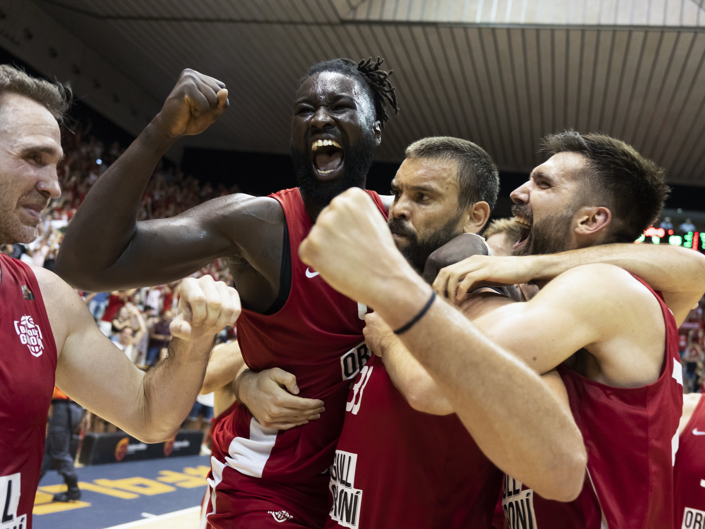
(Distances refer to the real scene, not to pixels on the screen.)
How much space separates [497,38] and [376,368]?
350 inches

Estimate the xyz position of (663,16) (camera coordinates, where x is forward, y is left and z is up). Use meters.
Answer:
(9.27, -4.32, 3.45)

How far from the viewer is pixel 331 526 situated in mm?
2280

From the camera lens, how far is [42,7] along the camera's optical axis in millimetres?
12528

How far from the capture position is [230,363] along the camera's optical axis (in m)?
3.27

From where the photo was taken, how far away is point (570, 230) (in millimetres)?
2263

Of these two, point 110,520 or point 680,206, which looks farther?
point 680,206

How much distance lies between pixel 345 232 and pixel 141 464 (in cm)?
844

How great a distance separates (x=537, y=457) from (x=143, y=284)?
159cm

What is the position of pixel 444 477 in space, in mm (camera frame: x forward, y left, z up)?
(2182, -302, -701)

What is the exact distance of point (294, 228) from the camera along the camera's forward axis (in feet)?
8.58

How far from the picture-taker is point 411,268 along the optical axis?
139cm

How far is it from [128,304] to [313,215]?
22.8 feet

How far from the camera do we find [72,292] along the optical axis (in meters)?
2.34

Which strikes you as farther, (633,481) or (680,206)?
(680,206)

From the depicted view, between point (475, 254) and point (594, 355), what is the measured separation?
478 mm

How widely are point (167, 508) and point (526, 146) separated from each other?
10.5 metres

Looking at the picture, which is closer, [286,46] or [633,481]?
[633,481]

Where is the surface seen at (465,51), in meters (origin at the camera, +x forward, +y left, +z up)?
(10.61, -1.81, 3.40)

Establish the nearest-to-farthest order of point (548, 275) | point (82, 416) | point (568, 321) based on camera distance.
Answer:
point (568, 321), point (548, 275), point (82, 416)

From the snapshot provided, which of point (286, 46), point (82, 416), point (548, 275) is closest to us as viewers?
point (548, 275)

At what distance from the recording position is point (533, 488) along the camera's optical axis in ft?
4.97

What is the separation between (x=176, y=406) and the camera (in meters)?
2.26
